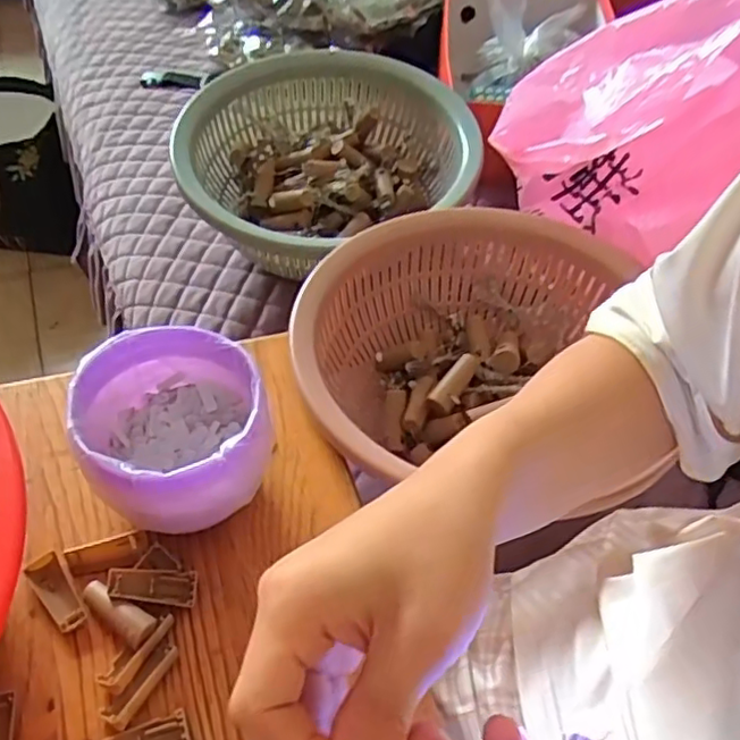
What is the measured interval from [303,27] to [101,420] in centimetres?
69.8

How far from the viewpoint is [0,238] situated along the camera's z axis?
54.61 inches

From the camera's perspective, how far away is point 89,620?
371mm

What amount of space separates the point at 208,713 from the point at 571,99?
1.973 ft

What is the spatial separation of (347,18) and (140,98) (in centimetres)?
28.9

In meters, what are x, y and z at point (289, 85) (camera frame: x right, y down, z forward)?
(-0.087, -0.294, 0.764)

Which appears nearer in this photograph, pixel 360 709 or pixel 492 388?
pixel 360 709

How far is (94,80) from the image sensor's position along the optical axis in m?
1.009

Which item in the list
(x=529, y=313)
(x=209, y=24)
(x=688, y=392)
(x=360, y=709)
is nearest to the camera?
(x=360, y=709)

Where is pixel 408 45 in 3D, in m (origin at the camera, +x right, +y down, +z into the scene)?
(0.045, -0.418, 0.977)

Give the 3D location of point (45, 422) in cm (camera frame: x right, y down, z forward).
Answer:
(-22.5, 3.6, 46.2)

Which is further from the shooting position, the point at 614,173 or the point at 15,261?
the point at 15,261

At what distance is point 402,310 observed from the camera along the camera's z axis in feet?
2.073

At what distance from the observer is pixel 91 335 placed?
128.2 cm

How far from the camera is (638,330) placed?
35.7 centimetres

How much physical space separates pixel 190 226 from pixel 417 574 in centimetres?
63.7

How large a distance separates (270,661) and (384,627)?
0.115ft

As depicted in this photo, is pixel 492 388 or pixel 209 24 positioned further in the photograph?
pixel 209 24

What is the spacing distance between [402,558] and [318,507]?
0.778 feet

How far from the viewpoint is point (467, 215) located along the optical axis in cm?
60.8

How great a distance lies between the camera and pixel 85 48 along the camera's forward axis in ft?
3.520

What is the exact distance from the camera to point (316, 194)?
0.684m

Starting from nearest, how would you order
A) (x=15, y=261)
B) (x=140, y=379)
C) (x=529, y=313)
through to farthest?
(x=140, y=379)
(x=529, y=313)
(x=15, y=261)
